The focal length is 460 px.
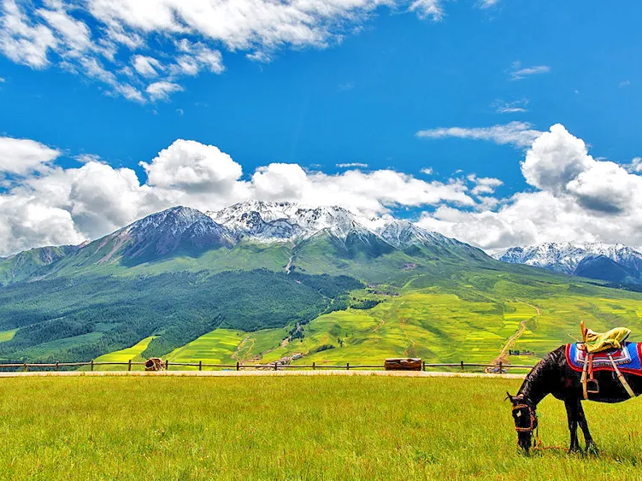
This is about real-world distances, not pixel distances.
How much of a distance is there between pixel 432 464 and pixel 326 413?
8.25m

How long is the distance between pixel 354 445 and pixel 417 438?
2183 millimetres

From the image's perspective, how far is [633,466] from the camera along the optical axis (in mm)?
10782

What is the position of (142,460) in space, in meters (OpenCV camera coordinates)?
(-5.04, 6.23, 12.86)

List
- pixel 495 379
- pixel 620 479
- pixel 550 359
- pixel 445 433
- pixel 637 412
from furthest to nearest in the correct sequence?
pixel 495 379 → pixel 637 412 → pixel 445 433 → pixel 550 359 → pixel 620 479

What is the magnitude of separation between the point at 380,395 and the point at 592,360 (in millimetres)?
14818

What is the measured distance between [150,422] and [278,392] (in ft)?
32.9

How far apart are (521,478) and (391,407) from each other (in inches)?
423

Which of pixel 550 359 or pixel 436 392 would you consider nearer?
pixel 550 359

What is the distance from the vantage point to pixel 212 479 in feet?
35.4

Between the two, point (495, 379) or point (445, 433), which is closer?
point (445, 433)

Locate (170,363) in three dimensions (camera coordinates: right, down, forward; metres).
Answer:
(-18.49, 15.27, 56.04)

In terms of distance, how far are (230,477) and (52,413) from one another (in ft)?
44.0

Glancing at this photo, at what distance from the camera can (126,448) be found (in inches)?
558

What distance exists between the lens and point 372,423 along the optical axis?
56.5 ft

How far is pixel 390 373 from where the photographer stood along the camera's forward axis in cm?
3938

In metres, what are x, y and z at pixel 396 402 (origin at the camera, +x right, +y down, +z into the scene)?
(3.63, 7.90, 22.01)

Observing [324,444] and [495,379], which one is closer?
[324,444]

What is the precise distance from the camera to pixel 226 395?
1000 inches

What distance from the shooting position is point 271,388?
28989 mm

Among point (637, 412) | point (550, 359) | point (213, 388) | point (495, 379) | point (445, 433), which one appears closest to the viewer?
point (550, 359)

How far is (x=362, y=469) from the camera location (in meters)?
11.3

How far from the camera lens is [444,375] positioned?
37793 millimetres
